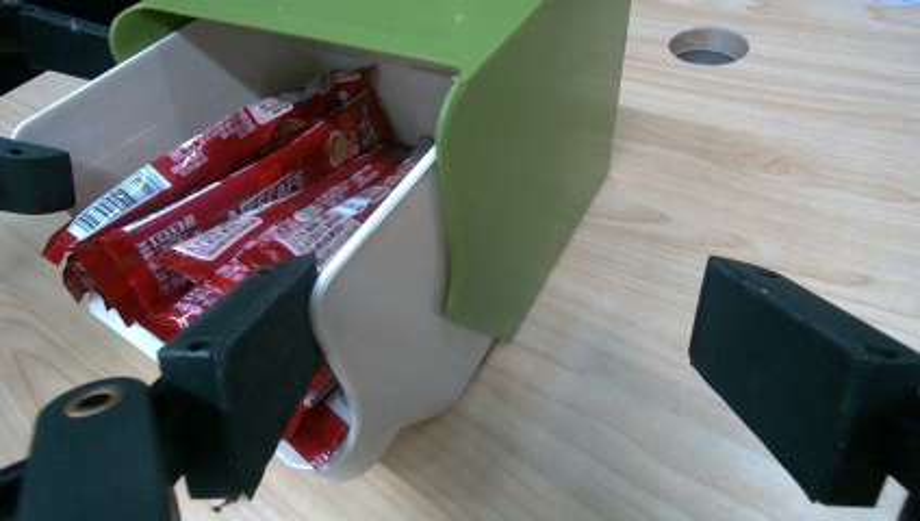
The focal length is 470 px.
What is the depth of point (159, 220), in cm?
15.8
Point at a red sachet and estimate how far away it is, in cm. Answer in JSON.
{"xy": [248, 135], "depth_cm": 18.4}
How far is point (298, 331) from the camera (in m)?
0.080
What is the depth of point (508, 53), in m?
0.116
